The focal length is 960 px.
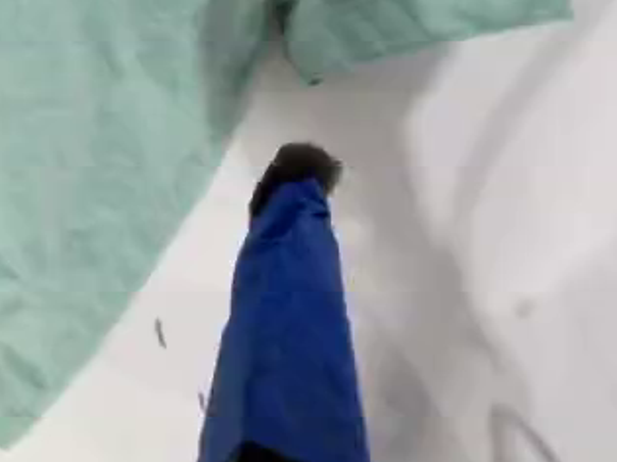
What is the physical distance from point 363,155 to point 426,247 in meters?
0.037

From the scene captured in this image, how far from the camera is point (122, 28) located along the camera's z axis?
0.334 m

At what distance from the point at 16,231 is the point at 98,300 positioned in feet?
0.139

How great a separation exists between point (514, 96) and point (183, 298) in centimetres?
13.9

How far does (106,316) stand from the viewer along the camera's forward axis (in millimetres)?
366

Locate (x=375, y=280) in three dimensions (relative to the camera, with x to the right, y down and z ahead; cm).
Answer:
(2.3, 1.7, 32.9)

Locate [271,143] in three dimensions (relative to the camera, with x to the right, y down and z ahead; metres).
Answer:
(-0.013, -0.030, 0.329)

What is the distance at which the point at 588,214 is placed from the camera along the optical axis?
0.301 meters

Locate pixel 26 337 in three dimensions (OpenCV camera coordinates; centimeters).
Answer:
(-11.3, 4.3, 38.0)

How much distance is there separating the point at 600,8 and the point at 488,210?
2.71 inches

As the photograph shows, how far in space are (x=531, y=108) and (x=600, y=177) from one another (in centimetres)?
2.9

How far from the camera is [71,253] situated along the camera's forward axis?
0.364 m

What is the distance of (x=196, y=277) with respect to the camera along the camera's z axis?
0.350 meters

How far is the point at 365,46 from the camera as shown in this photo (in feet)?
0.987

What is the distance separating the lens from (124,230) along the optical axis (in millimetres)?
355

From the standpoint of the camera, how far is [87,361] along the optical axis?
37.4 cm

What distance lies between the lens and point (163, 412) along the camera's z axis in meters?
0.369

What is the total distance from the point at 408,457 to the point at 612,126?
0.133 metres
